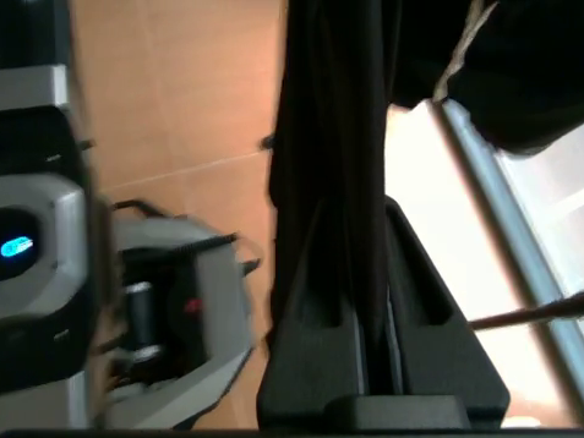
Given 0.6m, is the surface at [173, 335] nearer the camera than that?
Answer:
Nope
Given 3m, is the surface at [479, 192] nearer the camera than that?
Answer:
Yep
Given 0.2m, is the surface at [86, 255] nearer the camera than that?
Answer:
Nope
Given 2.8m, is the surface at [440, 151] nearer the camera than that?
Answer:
Yep
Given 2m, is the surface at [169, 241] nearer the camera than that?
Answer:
Yep
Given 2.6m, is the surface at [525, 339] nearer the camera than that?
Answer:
Yep
